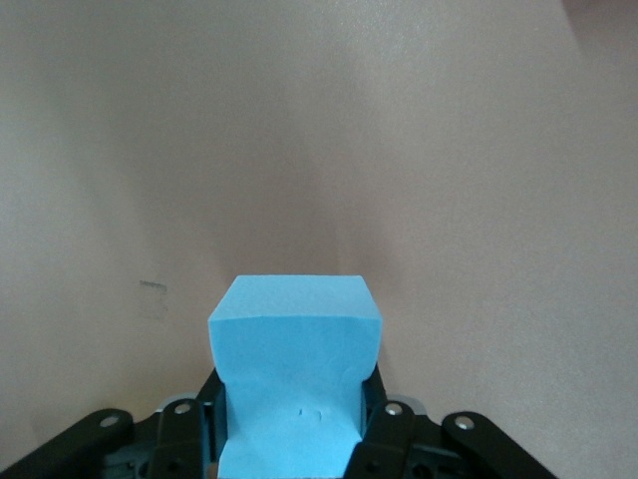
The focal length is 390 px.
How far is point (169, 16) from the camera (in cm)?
23.9
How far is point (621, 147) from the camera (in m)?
0.196
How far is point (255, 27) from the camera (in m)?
0.229
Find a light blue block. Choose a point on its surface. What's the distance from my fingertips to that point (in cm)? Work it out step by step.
Where the fingertips would meet: pixel (297, 390), depth ≈ 16.4 cm
Light blue block: pixel (295, 339), depth ≈ 12.8 cm
Forward = object depth − fingertip depth = 12.8 − 16.4 = -3.6 cm
Right of the fingertips ≈ 0.2 cm
Down from the fingertips ≈ -3.0 cm
Distance = √(forward² + right² + down²) = √((-3.6)² + 0.2² + (-3.0)²) = 4.7 cm
